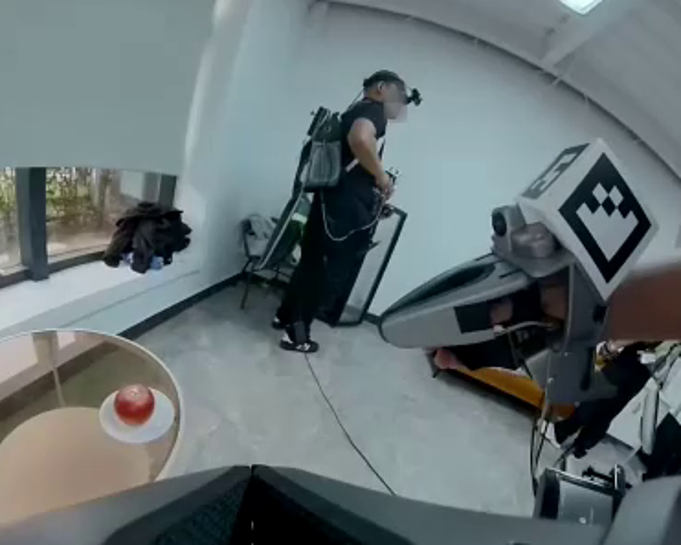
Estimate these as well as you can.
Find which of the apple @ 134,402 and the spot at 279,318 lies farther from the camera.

spot at 279,318

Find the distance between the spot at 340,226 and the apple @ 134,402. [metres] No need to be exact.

1.4

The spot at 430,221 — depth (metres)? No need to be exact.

2.8

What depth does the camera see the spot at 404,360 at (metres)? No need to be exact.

2.4

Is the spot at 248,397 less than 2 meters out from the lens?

Yep.

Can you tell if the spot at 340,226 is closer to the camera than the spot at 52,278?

Nope.

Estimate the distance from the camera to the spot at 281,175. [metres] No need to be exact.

2.7

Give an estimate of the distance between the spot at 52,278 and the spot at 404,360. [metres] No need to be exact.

2.6

